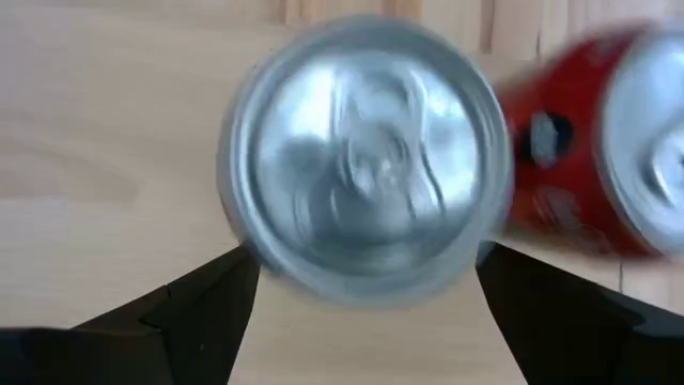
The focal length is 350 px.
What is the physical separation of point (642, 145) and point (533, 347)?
5.3 centimetres

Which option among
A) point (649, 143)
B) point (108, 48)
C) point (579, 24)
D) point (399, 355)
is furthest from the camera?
point (579, 24)

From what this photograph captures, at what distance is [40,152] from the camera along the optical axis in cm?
17.6

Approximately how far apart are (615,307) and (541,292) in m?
0.01

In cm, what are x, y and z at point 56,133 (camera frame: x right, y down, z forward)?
(-14.8, -3.2, 17.7)

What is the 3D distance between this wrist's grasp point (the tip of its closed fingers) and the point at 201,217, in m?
0.12

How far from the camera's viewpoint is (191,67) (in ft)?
0.61

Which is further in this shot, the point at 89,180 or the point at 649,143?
the point at 89,180

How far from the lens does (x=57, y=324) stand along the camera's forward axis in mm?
178

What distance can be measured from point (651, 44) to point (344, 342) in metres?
0.19

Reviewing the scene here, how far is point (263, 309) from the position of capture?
19.4 centimetres

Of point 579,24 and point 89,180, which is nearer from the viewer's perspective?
point 89,180

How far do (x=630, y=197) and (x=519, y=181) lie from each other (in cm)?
2.4

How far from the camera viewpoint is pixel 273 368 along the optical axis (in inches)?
7.73

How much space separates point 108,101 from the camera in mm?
180

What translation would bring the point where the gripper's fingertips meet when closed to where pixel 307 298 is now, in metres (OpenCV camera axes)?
(-0.030, 0.041, 0.089)

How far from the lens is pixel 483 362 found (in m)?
0.21

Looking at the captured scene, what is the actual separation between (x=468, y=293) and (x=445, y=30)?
17.6cm

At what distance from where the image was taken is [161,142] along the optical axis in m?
0.18

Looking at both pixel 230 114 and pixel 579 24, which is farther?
pixel 579 24

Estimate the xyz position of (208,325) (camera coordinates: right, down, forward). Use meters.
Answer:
(-0.028, 0.028, 0.074)

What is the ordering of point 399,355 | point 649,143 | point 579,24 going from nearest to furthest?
point 649,143
point 399,355
point 579,24

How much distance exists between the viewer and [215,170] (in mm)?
189

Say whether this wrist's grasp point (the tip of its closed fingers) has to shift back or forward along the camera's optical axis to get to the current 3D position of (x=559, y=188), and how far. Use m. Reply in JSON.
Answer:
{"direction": "back", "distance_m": 0.024}

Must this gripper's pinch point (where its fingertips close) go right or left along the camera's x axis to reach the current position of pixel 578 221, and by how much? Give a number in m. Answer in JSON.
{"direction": "right", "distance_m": 0.049}

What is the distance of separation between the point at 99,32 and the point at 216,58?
0.06 meters

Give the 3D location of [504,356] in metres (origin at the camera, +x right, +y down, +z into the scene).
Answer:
(0.103, 0.102, 0.216)
